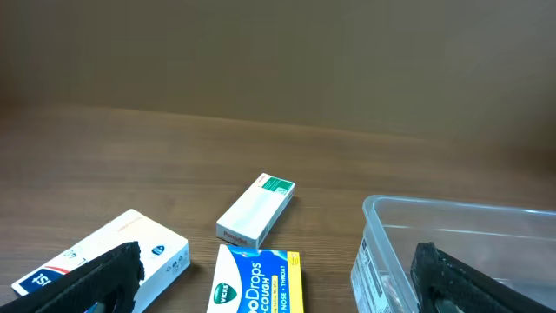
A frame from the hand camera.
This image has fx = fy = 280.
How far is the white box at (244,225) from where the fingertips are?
21.7 cm.
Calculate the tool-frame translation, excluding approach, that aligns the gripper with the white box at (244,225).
Left 3.7 cm, down 12.9 cm.
